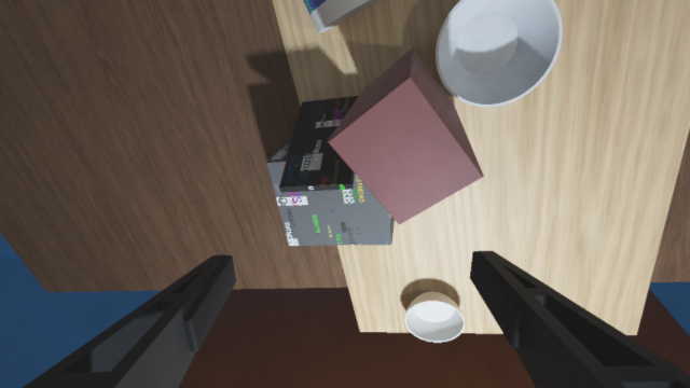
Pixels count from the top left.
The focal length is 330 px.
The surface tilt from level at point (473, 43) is 0°.
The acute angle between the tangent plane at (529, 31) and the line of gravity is 25°.
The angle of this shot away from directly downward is 30°.
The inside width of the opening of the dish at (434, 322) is 7.4 centimetres.
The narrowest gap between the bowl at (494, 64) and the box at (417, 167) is 0.5 centimetres.
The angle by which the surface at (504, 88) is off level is 66°.
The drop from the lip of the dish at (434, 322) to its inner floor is 2.5 centimetres.
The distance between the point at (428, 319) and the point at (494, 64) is 34.5 centimetres.
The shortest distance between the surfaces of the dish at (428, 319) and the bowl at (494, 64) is 25.3 centimetres.
